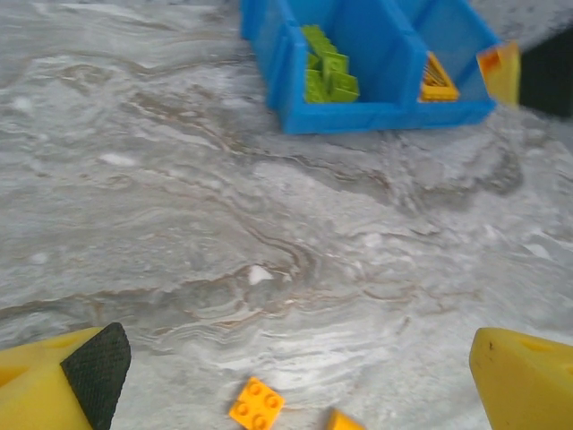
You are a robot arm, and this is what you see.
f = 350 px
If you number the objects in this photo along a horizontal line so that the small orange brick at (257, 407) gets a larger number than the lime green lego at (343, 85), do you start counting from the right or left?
right
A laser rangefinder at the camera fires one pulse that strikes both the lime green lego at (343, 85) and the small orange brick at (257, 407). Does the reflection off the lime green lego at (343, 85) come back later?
yes
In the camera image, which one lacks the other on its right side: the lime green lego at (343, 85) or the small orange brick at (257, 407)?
the lime green lego
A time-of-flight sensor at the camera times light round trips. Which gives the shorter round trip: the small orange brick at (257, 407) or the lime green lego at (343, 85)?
the small orange brick
